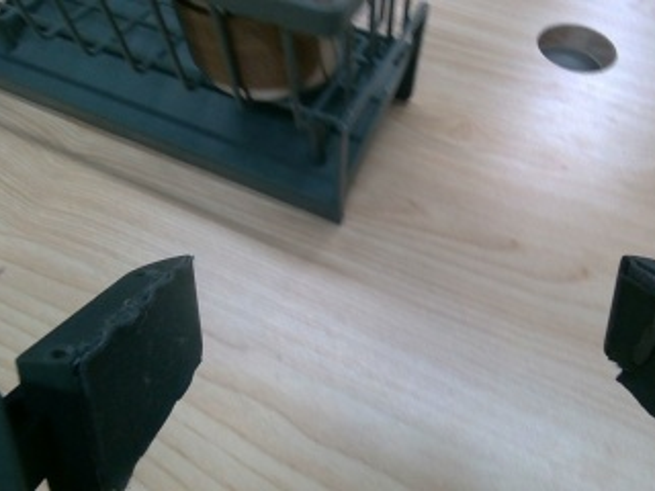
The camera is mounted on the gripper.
From where this photo was taken, how far away is the basket seen at <240, 113>? In meters, please. Answer: 0.223 meters
Between the spot at <574, 31> and the spot at <479, 424>, which is further from where the shot was taken? Answer: the spot at <574, 31>
Can you estimate how far the cup seen at <248, 48> is from the basket seen at <240, 113>? In meters, please. Answer: 0.058 meters
